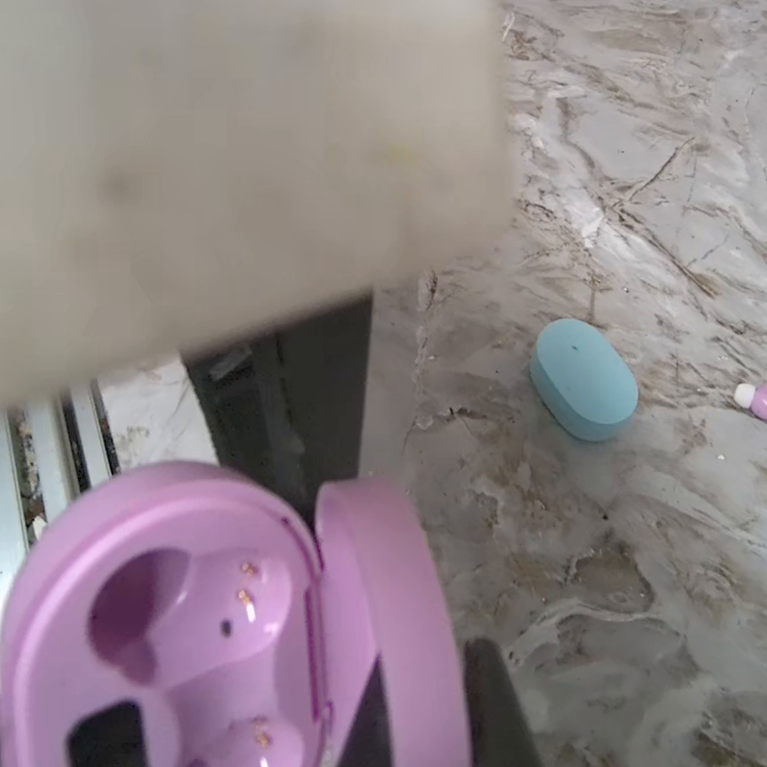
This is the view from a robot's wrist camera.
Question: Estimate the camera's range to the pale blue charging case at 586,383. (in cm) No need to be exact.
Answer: about 33 cm

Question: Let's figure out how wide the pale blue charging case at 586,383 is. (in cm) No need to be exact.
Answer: about 6 cm

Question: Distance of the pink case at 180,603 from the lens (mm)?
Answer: about 93 mm

